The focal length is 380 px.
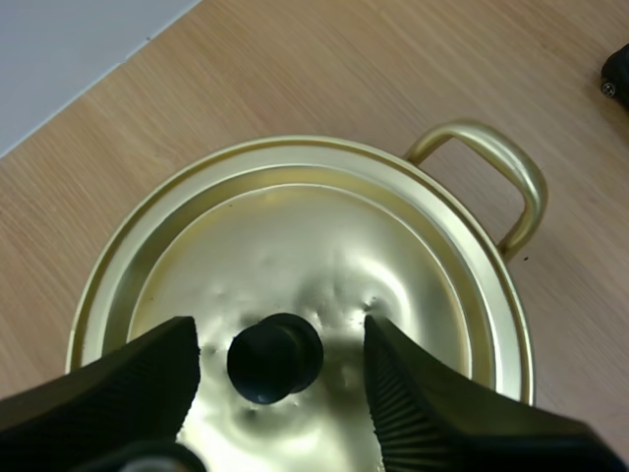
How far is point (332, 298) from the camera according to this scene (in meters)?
0.143

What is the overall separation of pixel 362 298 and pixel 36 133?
0.859ft

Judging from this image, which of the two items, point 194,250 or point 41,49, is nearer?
point 194,250

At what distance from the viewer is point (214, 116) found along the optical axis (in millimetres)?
248

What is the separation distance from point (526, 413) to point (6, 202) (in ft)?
1.037

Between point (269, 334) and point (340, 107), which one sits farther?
point (340, 107)

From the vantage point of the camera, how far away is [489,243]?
0.140 meters

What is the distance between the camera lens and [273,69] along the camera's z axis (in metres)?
0.250

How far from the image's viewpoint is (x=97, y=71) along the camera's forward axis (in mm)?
262

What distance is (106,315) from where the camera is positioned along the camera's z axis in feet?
0.507

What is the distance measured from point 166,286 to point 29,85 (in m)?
0.215

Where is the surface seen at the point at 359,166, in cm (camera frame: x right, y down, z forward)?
(1.5, -2.7, 15.3)

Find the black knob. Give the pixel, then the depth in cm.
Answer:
(275, 355), 11.6 cm

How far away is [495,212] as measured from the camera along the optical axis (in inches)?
8.45

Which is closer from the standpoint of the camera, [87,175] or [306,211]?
[306,211]

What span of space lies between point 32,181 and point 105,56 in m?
0.099

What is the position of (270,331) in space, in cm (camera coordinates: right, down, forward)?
(-1.6, 3.0, 11.9)

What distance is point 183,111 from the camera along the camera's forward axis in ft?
0.826
